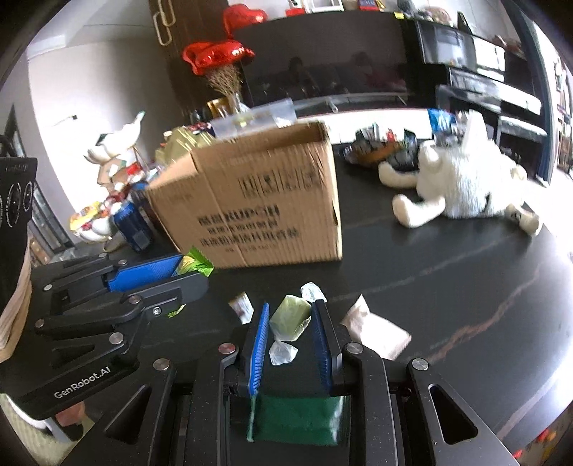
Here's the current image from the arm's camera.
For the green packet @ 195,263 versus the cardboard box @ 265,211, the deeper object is the cardboard box.
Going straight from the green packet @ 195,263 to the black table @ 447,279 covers 0.272m.
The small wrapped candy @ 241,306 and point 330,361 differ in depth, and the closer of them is point 330,361.
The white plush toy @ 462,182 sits 0.244m from the camera.
